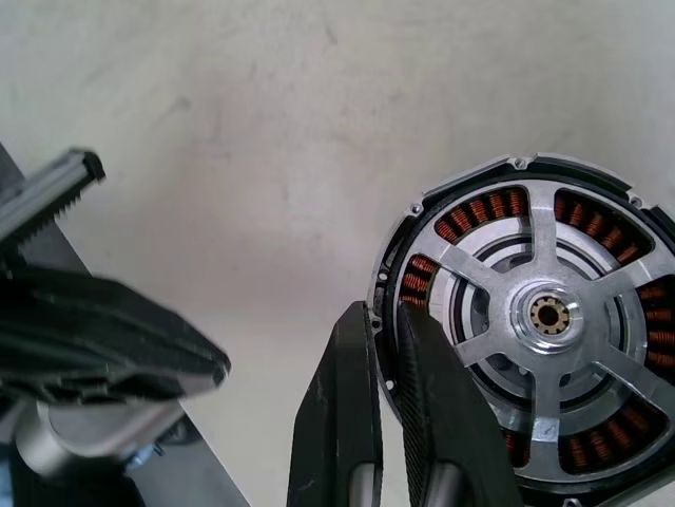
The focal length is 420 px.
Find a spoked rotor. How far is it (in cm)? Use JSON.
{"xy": [551, 314], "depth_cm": 9.0}
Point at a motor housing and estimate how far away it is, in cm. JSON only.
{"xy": [470, 219], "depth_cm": 10.1}
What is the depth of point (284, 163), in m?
0.180
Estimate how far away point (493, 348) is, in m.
0.091
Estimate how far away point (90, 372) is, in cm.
9.4
